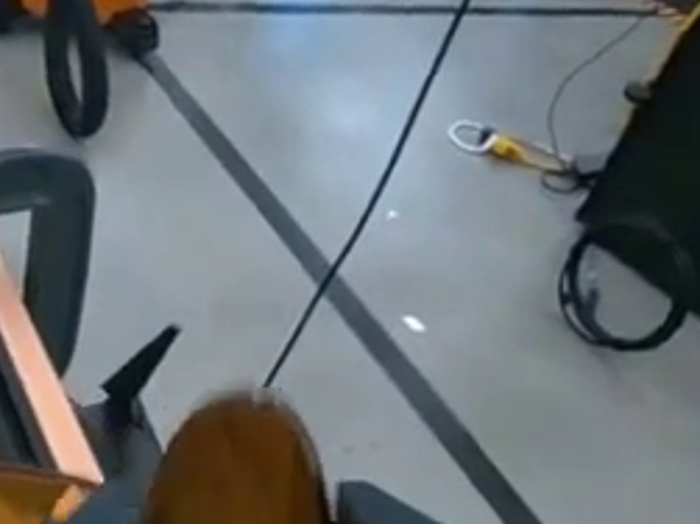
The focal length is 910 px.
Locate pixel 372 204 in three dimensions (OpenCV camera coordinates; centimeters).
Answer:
(4.2, -13.1, 221.1)

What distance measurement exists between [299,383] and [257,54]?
4.432 ft

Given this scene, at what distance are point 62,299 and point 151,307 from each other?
4.132 feet

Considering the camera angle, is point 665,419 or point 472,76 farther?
point 472,76

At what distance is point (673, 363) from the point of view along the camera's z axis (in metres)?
2.08

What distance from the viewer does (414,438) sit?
5.381 feet

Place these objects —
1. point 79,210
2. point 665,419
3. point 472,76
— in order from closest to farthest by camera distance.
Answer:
point 79,210
point 665,419
point 472,76

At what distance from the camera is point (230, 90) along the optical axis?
248.5cm

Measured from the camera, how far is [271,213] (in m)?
2.08

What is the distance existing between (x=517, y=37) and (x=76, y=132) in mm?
1813

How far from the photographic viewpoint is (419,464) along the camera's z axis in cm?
160.0

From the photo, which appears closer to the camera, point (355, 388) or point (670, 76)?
point (355, 388)

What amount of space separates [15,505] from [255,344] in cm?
157.4

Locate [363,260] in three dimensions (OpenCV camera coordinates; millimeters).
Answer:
(23, -1, 2042)

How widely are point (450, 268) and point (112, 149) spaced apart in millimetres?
816

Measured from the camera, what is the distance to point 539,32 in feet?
11.44

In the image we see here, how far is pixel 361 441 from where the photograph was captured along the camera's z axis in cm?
159.1

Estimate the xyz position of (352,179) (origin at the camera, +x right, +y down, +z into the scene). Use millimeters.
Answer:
(-3, -199, 2306)

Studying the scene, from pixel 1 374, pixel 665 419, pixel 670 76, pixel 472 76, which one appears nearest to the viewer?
pixel 1 374

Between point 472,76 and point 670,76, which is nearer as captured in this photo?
point 670,76

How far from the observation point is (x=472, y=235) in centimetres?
225.0

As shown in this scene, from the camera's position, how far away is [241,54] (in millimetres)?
2689

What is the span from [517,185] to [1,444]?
7.471 ft
